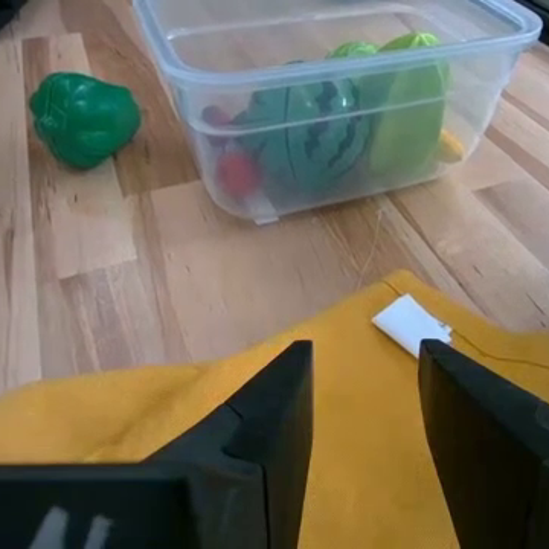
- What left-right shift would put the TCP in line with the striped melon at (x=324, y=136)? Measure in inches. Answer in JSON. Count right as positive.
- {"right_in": -0.4}
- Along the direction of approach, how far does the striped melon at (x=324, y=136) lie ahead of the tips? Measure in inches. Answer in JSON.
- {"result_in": 5.3}
